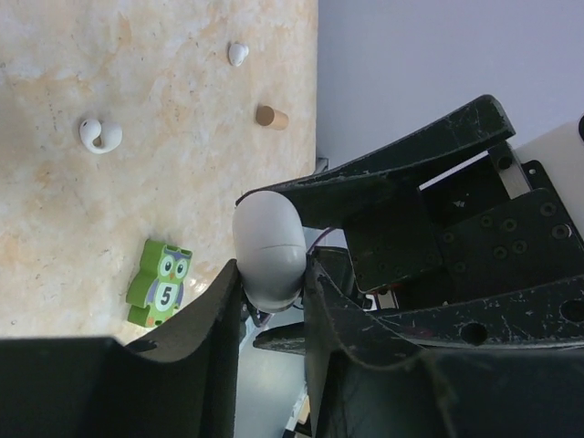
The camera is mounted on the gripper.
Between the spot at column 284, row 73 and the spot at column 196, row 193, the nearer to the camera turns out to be the spot at column 196, row 193.
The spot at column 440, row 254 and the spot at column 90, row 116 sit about 0.226 m from each other.
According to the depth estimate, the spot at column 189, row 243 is 0.386 m from the camera.
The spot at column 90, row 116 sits 0.251 m from the camera.
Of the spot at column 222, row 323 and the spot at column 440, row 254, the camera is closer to the spot at column 222, row 323.
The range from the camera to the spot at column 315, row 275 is 0.126 m.
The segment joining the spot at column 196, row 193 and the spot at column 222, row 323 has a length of 0.309 m.
